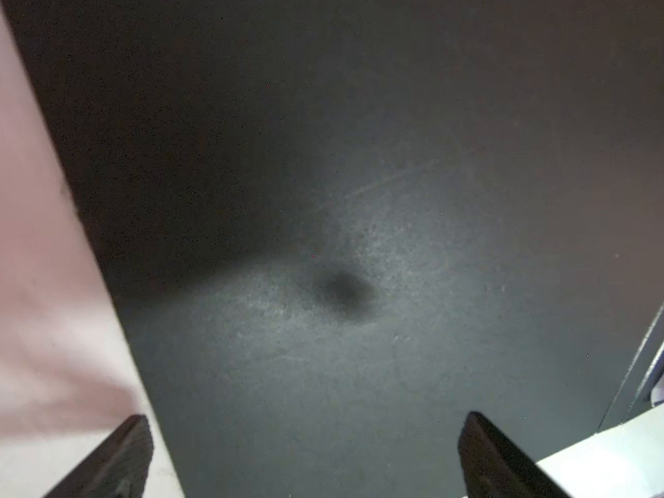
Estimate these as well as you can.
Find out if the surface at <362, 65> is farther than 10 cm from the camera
no

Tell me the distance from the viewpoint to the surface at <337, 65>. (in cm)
7.3 cm

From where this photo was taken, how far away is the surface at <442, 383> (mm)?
144 mm

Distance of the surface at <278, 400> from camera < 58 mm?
no

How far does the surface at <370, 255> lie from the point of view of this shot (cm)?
10.0 cm

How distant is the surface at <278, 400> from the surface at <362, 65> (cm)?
9.4 cm

